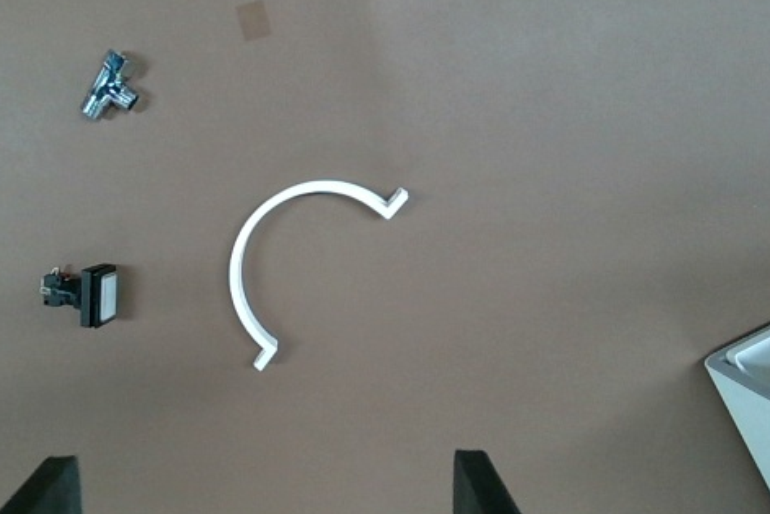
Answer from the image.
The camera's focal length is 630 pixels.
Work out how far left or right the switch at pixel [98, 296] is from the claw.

Best guess: 16.8 centimetres to the left.

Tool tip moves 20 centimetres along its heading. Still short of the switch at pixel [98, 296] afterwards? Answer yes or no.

yes

